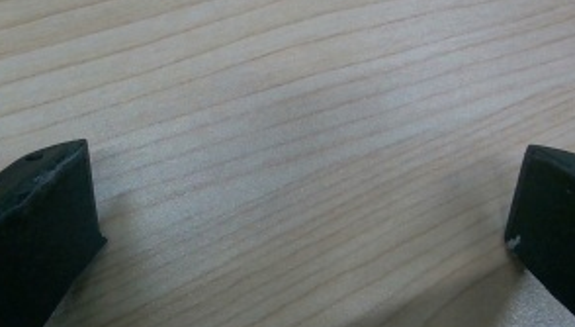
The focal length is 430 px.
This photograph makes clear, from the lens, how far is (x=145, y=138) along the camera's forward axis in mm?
104

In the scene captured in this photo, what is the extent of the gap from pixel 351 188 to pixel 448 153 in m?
0.027

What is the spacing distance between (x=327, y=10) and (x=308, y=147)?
0.043m

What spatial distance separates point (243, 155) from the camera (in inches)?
4.11

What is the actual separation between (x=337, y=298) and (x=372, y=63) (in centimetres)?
6.1

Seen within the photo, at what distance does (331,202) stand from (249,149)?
2.4 cm

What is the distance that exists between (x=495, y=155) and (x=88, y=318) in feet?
0.336

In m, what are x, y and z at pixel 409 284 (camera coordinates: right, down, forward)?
(0.027, 0.027, 0.097)

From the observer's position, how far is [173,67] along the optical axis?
0.368ft

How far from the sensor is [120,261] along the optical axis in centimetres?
9.4

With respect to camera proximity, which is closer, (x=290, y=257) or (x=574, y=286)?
(x=574, y=286)

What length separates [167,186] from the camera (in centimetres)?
10.1

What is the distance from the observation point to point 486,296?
0.097 meters

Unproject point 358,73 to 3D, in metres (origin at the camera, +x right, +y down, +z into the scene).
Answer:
(0.019, -0.024, 0.114)

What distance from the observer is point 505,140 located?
0.110 meters

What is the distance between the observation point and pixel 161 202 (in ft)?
0.325

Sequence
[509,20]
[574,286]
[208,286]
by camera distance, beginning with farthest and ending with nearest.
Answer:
1. [509,20]
2. [208,286]
3. [574,286]

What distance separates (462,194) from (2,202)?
0.311 ft

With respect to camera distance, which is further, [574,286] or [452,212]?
[452,212]

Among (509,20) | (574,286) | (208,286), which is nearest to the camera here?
(574,286)

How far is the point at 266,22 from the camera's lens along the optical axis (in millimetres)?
119

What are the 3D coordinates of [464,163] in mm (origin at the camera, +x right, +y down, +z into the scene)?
(43, 0, 107)

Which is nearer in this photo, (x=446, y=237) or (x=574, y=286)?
(x=574, y=286)
